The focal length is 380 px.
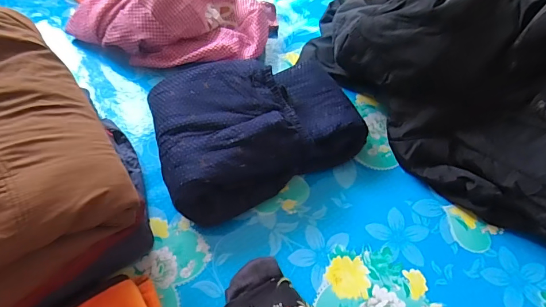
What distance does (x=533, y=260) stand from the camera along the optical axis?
657 millimetres

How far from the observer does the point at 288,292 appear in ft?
1.721

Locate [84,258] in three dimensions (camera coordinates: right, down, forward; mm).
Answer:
(-251, 140, 488)

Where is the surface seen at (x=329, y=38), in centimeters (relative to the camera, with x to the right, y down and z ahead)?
(11.7, -24.7, 84.5)

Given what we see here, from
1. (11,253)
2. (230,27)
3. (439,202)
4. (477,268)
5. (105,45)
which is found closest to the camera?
(11,253)

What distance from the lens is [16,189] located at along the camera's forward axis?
1.243 ft

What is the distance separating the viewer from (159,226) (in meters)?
0.624

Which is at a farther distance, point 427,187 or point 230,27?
point 230,27

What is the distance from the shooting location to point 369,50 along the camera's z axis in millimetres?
708

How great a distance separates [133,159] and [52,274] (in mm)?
253

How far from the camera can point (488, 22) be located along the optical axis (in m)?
0.652

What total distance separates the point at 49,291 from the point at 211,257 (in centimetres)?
23.5

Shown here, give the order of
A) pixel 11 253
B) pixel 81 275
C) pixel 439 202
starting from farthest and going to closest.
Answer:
pixel 439 202
pixel 81 275
pixel 11 253

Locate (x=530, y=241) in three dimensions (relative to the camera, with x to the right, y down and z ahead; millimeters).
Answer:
(420, 145, 664)

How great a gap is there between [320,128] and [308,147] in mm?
49

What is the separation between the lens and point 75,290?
51.5 centimetres

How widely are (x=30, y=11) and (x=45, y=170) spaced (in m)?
0.688

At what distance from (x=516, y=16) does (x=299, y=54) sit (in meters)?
0.401

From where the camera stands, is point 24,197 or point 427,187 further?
point 427,187

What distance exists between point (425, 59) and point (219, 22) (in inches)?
17.60

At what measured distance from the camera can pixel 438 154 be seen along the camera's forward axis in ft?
2.319

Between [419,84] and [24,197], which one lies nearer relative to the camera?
[24,197]

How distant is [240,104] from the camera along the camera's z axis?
669mm
